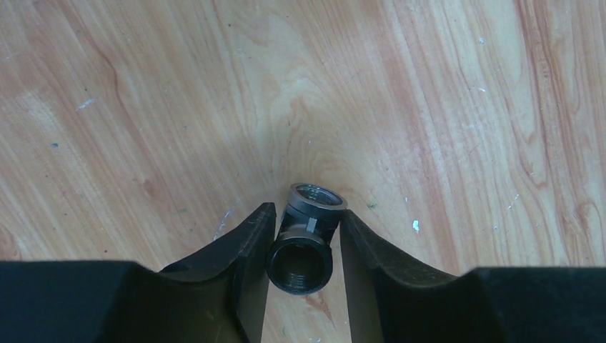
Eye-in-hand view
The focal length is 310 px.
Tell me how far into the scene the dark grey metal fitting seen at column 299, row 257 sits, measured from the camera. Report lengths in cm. 12cm, roughly.
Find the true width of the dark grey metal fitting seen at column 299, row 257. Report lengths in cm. Looks like 2cm.
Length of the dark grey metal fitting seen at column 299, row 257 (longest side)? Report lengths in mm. Roughly 51mm at its longest.
